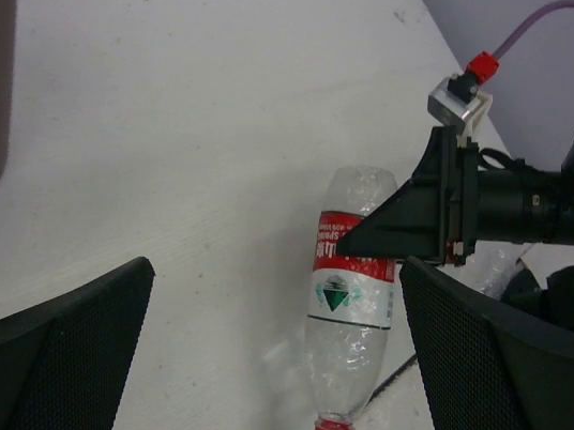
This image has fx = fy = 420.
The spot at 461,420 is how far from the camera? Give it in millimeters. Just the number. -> 101
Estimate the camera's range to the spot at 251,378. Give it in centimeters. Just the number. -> 37.8
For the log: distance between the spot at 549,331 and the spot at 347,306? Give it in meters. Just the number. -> 0.244
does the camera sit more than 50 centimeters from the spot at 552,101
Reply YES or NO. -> YES
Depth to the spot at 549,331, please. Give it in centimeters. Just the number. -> 8.3
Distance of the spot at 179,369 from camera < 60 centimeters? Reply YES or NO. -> YES
